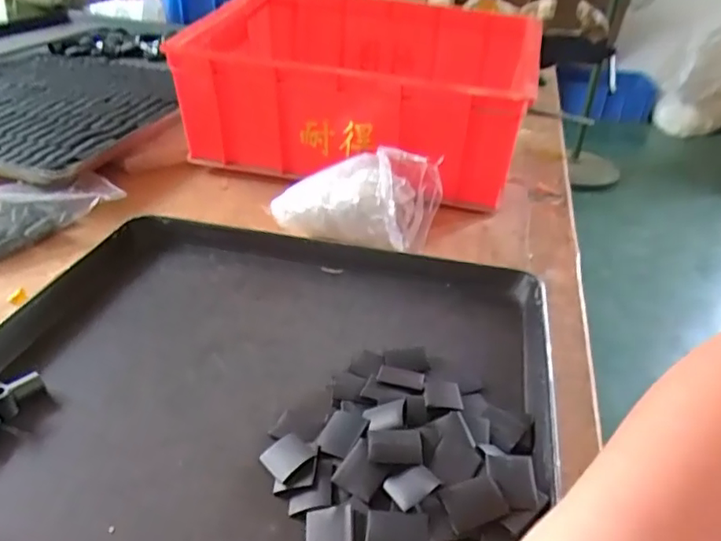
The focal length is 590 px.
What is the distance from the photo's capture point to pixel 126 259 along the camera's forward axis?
20.99 inches

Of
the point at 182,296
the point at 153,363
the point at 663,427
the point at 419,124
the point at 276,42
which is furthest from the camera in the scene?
the point at 276,42

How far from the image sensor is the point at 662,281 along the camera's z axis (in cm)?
203.9

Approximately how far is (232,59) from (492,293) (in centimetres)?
36.2

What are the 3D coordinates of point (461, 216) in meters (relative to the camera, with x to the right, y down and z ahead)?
(0.114, -0.060, 0.657)

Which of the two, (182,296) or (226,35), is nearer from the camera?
(182,296)

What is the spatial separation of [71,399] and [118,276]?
0.467 feet

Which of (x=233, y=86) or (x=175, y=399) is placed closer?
(x=175, y=399)

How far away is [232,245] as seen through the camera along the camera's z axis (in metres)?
0.56

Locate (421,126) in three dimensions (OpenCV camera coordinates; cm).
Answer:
(6.7, -15.6, 63.7)

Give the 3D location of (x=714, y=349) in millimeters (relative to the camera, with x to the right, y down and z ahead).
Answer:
(195, 43, 320)

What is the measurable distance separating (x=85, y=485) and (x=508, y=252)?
438 mm

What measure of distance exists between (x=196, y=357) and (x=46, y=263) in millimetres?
208

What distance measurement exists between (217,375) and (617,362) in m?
1.51

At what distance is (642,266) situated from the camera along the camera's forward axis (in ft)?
6.92

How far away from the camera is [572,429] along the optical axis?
0.43 meters

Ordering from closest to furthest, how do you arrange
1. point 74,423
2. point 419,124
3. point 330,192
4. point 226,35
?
point 74,423
point 330,192
point 419,124
point 226,35

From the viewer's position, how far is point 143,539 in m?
0.32

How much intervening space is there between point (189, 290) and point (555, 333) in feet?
1.05

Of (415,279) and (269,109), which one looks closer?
(415,279)

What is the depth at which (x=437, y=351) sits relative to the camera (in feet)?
1.49

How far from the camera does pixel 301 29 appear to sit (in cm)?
87.0

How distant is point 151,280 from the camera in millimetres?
523
